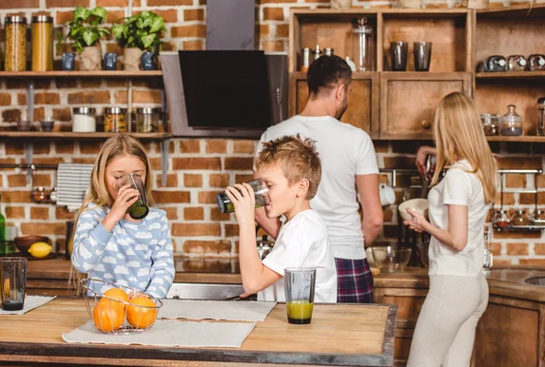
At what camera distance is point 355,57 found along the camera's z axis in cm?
374

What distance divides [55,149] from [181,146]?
2.13 ft

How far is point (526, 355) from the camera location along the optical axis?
3.09m

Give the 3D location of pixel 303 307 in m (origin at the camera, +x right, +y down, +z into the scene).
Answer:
(0.07, 0.28, 1.81)

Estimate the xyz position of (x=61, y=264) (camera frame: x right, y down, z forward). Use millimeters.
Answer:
(-949, 366, 3625)

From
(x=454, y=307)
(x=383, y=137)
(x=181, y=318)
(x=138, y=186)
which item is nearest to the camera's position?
(x=181, y=318)

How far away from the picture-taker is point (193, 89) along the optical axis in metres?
3.69

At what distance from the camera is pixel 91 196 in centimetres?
259

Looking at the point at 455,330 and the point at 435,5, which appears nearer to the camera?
the point at 455,330

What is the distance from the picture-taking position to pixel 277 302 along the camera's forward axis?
2.11 m

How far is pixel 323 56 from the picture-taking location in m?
3.15

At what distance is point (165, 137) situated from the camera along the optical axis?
3803 mm

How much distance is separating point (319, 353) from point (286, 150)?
79 cm

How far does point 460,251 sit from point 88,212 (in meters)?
1.37

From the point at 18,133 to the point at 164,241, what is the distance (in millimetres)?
1541

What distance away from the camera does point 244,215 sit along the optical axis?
203 cm

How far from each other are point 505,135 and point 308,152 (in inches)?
61.7

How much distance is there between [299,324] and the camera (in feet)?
5.99

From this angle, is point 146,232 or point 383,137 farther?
point 383,137

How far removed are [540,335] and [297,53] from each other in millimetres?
1593

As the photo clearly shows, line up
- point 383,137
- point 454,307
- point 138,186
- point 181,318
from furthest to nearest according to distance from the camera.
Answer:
point 383,137, point 454,307, point 138,186, point 181,318

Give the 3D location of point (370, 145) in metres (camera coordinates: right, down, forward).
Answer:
(0.38, -0.14, 3.11)

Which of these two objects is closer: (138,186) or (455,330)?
(138,186)
